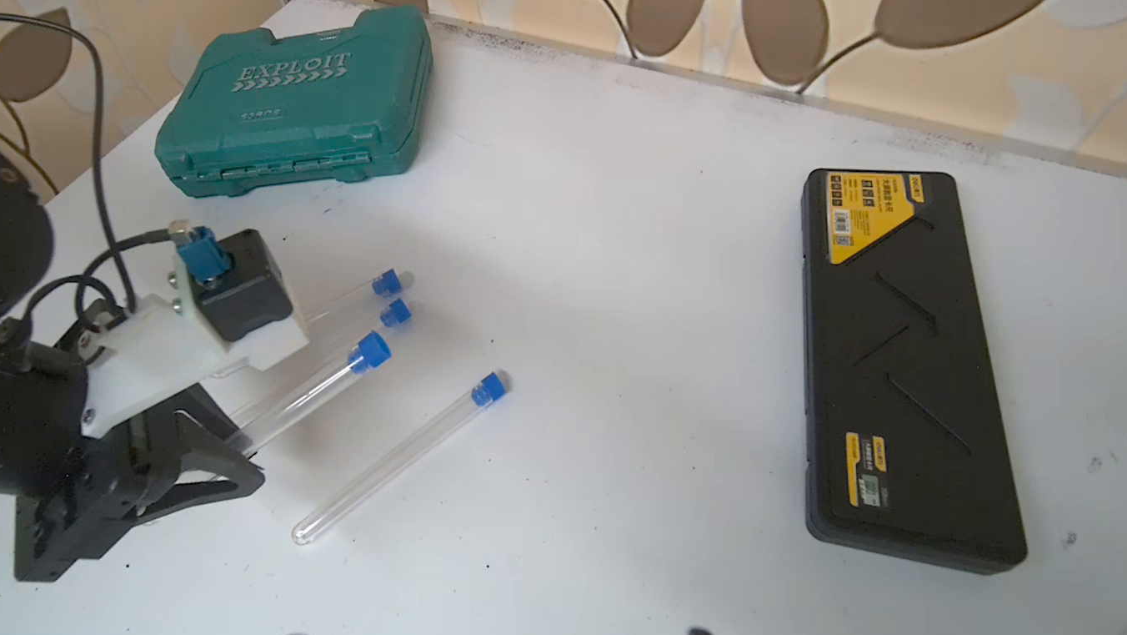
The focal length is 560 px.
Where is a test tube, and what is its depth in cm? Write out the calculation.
Pixel: (472, 403)
Edges: (292, 539), (503, 379)
Span in pixels = √((503 − 292)² + (539 − 379)²) = 265 px
True span ≈ 16.9 cm
Depth = focal length × true span ÷ span in pixels = 560 × 16.9 ÷ 265 = 35.7 cm
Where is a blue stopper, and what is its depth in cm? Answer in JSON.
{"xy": [372, 350], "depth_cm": 35.7}
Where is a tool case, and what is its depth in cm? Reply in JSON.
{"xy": [299, 107], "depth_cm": 52.8}
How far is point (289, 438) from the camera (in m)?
0.403
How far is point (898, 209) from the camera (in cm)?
38.2
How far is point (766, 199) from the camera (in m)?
0.439
